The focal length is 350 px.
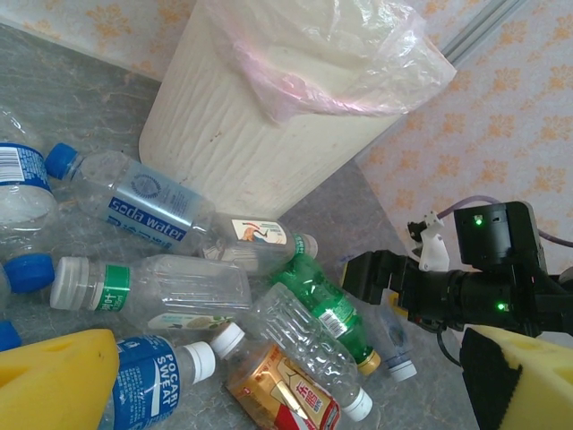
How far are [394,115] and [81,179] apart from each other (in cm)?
29.4

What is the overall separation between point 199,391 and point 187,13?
1.701ft

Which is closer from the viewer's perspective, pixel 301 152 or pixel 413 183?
pixel 301 152

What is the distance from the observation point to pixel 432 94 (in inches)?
12.22

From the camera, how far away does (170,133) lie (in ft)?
1.230

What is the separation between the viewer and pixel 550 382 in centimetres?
6.3

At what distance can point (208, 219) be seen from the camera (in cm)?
37.0

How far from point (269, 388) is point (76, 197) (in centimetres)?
25.0

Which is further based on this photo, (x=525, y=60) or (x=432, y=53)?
(x=525, y=60)

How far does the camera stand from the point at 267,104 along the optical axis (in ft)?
0.977

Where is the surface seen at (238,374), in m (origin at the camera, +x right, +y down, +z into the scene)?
(-0.038, 0.139, 0.307)

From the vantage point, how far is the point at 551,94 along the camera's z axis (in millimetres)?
650

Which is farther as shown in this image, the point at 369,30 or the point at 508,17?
the point at 508,17

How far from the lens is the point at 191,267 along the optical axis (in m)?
0.317

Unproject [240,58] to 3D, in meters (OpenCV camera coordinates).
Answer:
(-0.034, -0.129, 0.289)

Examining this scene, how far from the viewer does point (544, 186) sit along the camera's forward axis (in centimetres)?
64.3

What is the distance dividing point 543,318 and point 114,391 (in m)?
0.350

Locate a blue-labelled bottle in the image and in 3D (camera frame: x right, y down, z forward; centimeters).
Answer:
(153, 377), at (-8.7, 10.9, 23.6)
